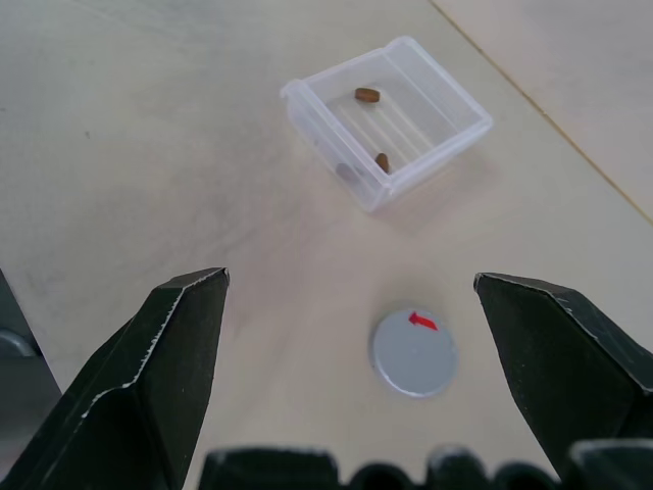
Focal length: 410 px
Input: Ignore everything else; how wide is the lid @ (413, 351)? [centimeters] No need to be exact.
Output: I'd say 5 centimeters.
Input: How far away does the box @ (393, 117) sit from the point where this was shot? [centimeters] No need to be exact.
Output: I'd estimate 31 centimeters.
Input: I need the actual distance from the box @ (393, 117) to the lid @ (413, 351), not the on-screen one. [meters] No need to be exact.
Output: It comes to 0.18 meters.
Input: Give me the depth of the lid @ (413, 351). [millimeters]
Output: Close to 226 millimeters.
